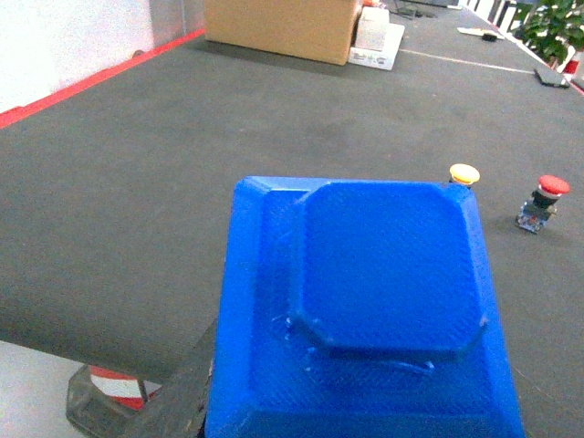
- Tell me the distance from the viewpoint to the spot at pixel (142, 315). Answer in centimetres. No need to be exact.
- Maybe 37 cm.
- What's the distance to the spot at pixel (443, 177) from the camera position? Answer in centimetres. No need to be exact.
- Its depth is about 65 cm.
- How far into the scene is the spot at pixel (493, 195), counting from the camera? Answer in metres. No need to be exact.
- It's about 0.62 m away.
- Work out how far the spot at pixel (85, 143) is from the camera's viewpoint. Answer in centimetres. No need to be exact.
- I'd estimate 61 cm.
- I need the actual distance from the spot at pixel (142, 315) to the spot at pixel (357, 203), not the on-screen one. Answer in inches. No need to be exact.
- I'd say 14 in.
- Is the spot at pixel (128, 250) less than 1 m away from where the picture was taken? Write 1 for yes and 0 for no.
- 1
